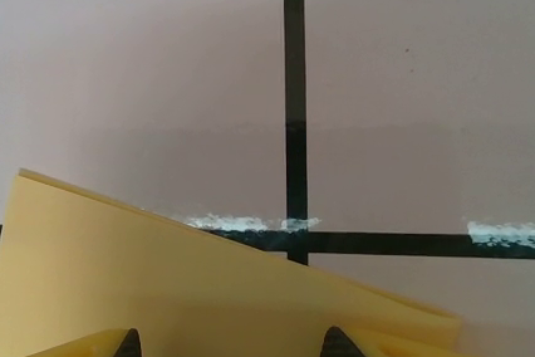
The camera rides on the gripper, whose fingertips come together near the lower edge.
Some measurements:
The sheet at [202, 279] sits 0.015 m from the gripper's fingertips.
